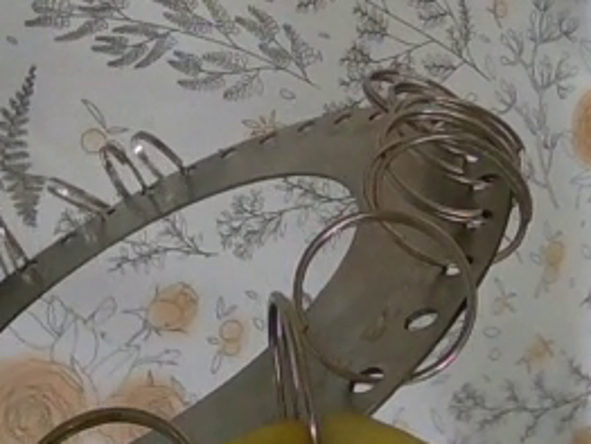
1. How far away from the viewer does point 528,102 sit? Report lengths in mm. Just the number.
395
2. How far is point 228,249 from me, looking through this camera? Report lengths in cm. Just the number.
31.7
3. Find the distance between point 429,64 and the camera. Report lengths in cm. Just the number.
35.7
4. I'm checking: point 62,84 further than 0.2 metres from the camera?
Yes.
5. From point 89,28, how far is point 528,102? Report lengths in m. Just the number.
0.210
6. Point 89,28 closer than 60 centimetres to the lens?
Yes.
